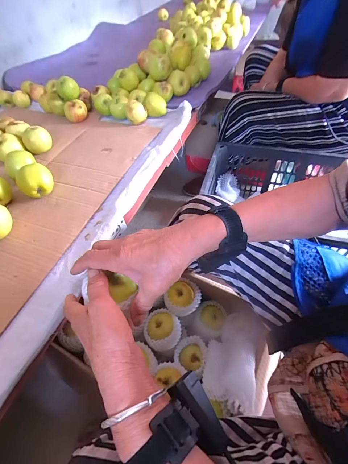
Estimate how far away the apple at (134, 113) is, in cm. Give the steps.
Edge pixels: (135, 100), (135, 124)
Actual span ≈ 6.8 cm
Span in the image = 124 - 100 = 24 px
Focal length ≈ 240 px
Depth = focal length * actual span / span in the image = 240 * 6.8 / 24 = 68.0 cm
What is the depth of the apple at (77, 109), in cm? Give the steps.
Edge pixels: (63, 111), (87, 111)
Actual span ≈ 6.9 cm
Span in the image = 87 - 63 = 24 px
Depth = focal length * actual span / span in the image = 240 * 6.9 / 24 = 69.0 cm
